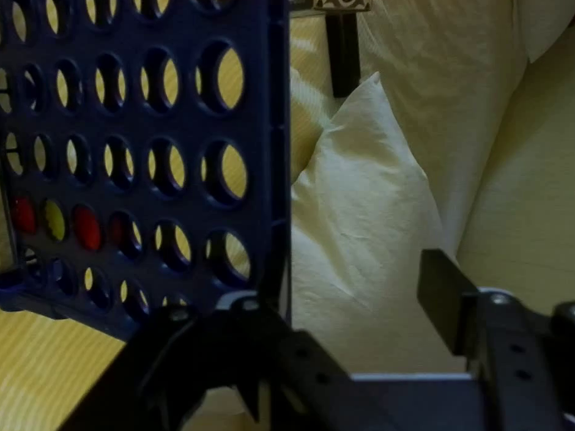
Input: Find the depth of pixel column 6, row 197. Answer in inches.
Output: 10.5 in.
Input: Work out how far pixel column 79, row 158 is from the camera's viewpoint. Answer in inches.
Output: 8.8 in.
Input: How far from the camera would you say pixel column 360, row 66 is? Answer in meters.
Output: 0.693 m.
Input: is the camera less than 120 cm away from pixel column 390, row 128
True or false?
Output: True.
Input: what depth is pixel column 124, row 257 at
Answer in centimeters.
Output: 22.0 cm.
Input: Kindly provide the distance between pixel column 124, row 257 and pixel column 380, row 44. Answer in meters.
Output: 0.644 m.
